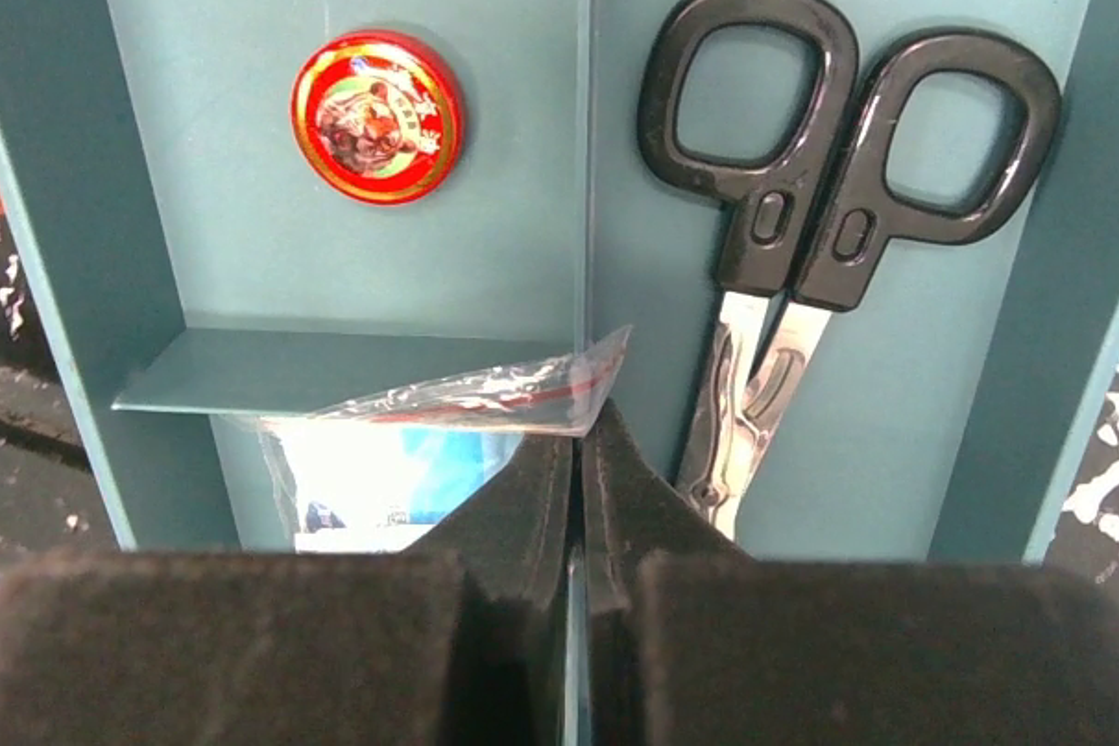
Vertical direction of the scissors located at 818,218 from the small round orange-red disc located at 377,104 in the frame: down
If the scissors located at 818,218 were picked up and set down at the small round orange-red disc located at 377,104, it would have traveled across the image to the left.
